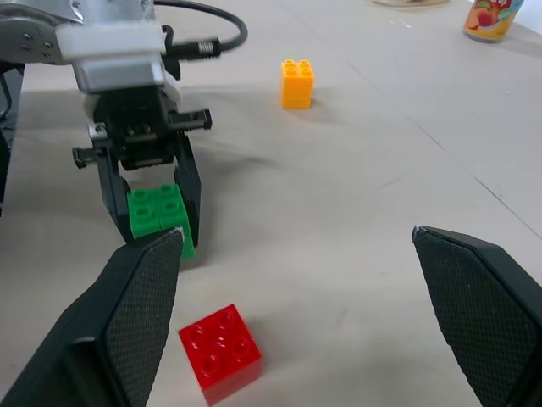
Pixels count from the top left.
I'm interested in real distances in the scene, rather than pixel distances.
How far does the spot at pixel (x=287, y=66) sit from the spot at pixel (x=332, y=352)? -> 27 centimetres
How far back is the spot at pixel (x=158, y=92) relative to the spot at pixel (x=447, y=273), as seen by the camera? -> 11 centimetres
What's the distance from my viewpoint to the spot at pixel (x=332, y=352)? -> 18 centimetres
